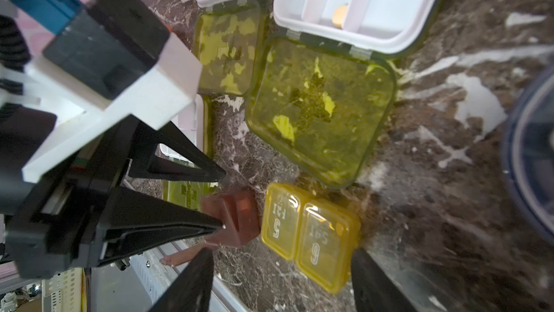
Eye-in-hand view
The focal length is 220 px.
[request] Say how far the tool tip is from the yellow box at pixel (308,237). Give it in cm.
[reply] 3.2
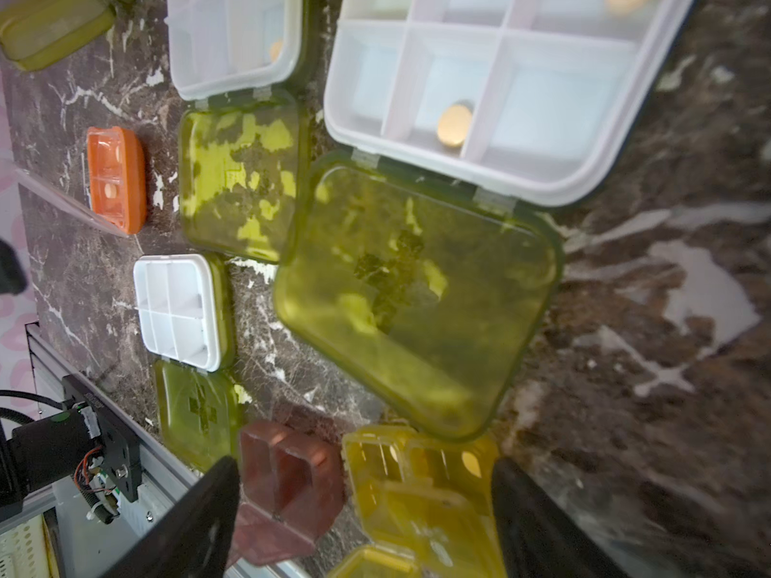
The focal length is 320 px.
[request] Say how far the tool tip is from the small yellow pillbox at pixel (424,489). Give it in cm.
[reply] 2.8
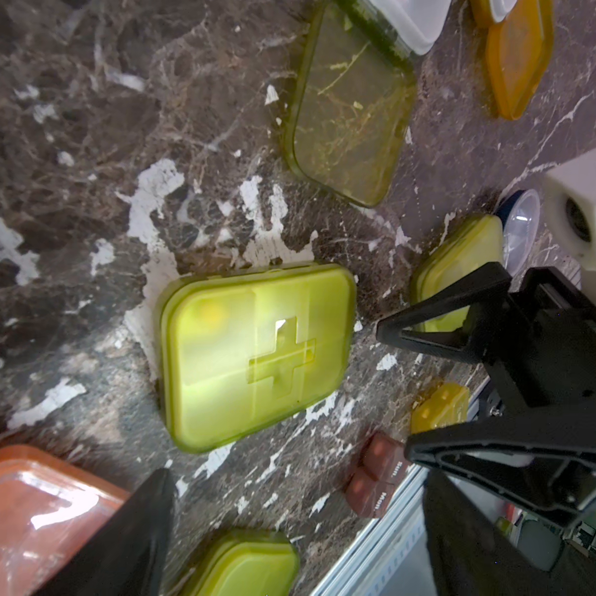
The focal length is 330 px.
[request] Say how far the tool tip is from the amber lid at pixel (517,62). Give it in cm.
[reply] 28.6
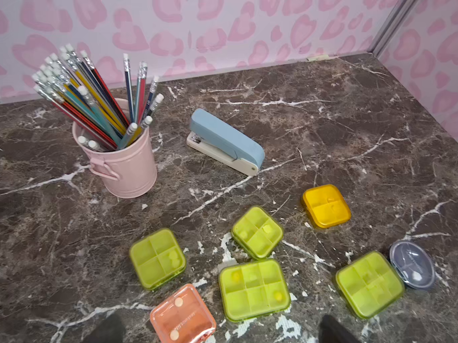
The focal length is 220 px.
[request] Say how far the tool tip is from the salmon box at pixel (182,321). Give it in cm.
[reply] 22.7
